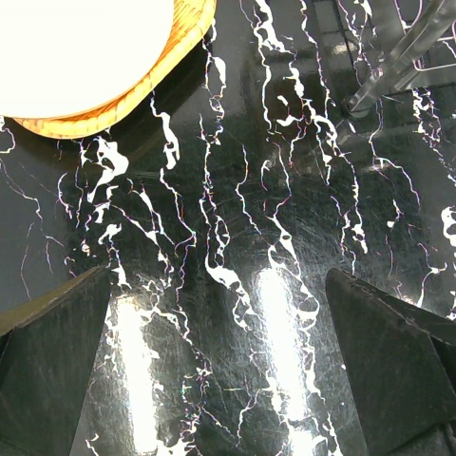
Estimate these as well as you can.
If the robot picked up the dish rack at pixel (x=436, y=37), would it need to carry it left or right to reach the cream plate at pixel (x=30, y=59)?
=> Left
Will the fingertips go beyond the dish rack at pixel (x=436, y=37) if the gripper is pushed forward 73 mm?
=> No
